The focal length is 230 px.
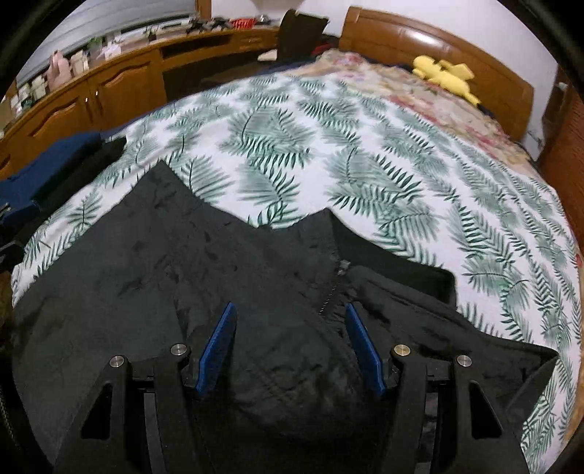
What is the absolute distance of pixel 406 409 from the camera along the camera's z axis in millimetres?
45

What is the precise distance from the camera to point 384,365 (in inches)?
2.68

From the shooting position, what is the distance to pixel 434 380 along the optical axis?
0.057 metres

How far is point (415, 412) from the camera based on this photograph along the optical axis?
0.043 m

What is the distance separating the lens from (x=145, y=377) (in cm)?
5.6

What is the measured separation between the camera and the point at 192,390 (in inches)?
2.29

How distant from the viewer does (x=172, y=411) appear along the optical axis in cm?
4.4

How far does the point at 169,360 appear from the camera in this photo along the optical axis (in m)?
0.066

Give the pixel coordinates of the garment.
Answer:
[219,263]
